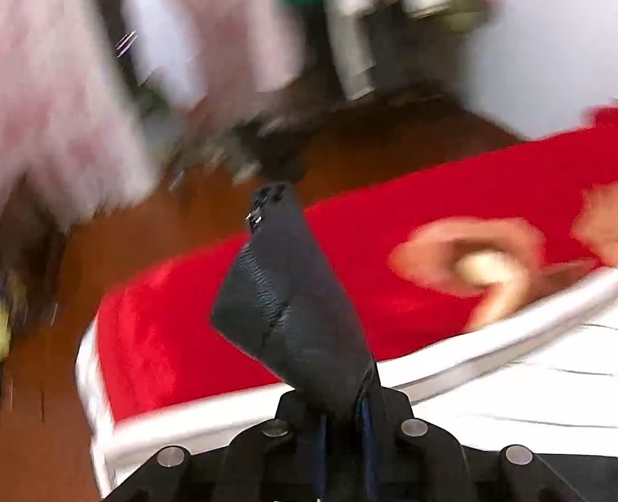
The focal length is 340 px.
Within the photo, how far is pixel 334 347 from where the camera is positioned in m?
0.086

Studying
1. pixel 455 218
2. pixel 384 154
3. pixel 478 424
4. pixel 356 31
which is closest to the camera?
pixel 478 424

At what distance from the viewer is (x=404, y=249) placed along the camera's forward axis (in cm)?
31.9

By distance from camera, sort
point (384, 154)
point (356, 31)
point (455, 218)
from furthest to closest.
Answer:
1. point (384, 154)
2. point (356, 31)
3. point (455, 218)

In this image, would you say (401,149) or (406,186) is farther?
(401,149)

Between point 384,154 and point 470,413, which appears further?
point 384,154

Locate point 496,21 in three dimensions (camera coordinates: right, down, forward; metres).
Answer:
(0.758, -1.003, 1.043)

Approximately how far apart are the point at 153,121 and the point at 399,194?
1325 millimetres

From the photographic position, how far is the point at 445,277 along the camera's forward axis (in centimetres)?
29.3

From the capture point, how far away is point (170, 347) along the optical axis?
279 mm

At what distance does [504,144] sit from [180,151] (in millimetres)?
1406

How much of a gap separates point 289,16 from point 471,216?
0.924m

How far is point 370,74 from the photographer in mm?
1023

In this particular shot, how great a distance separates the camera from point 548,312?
9.98 inches

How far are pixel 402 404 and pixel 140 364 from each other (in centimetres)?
27.3

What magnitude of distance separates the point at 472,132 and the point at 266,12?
96.7cm

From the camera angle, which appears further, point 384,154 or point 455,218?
point 384,154

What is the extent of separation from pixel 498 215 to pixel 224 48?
1.089 meters

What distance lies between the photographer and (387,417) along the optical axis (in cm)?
8.0

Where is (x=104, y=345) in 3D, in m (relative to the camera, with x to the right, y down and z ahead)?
(-0.218, 0.094, 0.302)

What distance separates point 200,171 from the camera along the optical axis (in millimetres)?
1411

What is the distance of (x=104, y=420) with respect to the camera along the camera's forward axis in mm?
255

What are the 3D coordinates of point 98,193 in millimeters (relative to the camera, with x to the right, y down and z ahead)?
(-966, -272, 1323)
